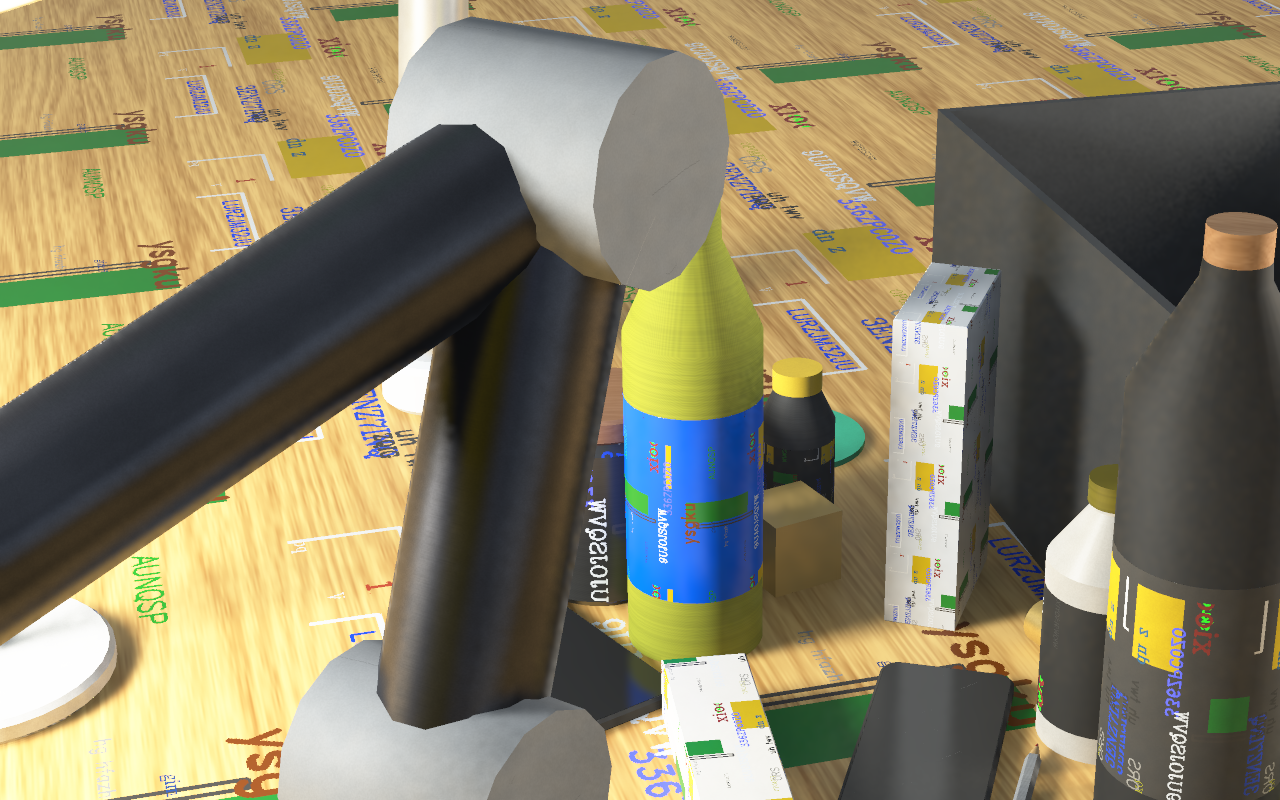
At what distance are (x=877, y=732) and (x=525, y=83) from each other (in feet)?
1.58

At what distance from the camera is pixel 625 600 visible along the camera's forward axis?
130.2 centimetres

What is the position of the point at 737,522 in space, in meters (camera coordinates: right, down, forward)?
(0.053, 0.066, 1.214)

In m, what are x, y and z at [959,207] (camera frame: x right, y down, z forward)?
(0.201, -0.121, 1.416)

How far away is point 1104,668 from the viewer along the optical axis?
1.07 meters

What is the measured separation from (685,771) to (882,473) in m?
0.40

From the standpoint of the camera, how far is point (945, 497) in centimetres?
124.0

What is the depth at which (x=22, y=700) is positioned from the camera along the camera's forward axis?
1198mm

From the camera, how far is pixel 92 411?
759 mm

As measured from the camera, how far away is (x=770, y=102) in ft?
7.25

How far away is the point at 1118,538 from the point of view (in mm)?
1030

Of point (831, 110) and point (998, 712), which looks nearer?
point (998, 712)

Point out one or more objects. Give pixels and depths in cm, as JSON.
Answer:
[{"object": "bottle", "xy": [799, 429], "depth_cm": 133.8}, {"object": "cube", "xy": [799, 539], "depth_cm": 130.4}]

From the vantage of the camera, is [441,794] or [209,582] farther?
[209,582]

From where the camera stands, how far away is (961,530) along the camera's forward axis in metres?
1.25

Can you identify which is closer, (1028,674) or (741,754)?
(741,754)

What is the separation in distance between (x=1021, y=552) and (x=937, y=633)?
0.11m

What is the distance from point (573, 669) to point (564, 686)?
0.02 metres
